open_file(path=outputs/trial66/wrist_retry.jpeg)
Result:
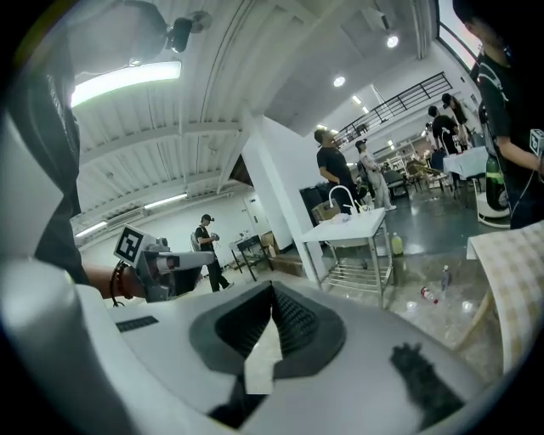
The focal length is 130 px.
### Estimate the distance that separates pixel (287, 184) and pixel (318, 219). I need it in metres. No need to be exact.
0.7 m

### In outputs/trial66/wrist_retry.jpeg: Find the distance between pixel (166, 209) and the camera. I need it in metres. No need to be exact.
2.9 m

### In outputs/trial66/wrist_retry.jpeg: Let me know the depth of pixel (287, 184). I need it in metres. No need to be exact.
1.5 m

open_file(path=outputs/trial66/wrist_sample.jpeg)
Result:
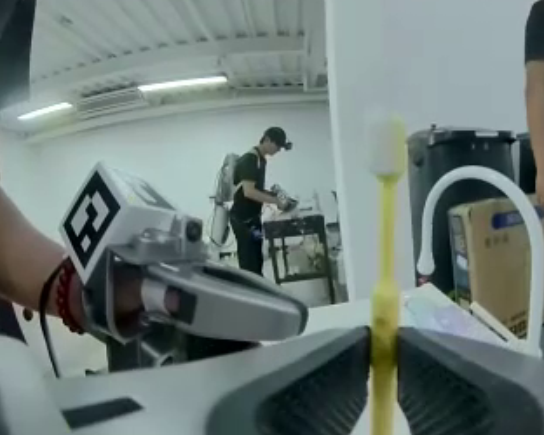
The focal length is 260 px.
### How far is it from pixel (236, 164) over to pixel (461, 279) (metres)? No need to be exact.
1.6 m

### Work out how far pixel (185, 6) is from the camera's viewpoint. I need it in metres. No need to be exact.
2.0 m

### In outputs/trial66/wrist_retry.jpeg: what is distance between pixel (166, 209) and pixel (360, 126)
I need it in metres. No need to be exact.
7.6 m

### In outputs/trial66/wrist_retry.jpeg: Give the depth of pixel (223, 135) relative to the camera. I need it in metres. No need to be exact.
1.9 m

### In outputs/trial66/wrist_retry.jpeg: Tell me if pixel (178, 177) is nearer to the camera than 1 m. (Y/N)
N

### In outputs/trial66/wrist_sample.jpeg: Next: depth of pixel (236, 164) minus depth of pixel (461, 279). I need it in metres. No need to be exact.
1.1 m

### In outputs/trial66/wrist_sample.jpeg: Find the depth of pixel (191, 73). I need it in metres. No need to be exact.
2.9 m

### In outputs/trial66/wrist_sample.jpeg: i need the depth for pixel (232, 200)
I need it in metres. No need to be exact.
2.1 m

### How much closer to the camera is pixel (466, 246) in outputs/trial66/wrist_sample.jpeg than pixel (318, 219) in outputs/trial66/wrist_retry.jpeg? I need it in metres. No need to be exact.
1.0 m

